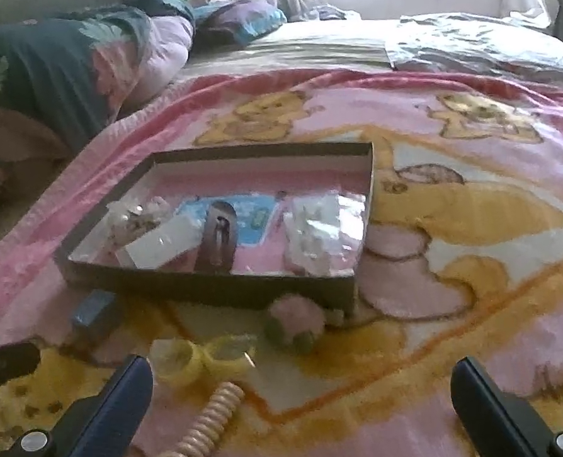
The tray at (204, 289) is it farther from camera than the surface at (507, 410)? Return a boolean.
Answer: true
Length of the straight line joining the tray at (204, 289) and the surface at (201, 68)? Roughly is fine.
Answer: The distance from the tray at (204, 289) to the surface at (201, 68) is 0.98 m.
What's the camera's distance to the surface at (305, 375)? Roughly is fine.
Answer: The distance from the camera to the surface at (305, 375) is 0.24 m.
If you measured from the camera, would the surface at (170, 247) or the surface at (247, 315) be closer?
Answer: Between the surface at (170, 247) and the surface at (247, 315), the one closer to the camera is the surface at (247, 315).
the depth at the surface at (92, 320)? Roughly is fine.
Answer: Relative to the camera, the surface at (92, 320) sits at a depth of 0.28 m.
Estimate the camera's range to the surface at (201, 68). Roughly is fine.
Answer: From where the picture was taken, the surface at (201, 68) is about 1.10 m away.
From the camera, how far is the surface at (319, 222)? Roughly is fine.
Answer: The range from the camera to the surface at (319, 222) is 0.31 m.
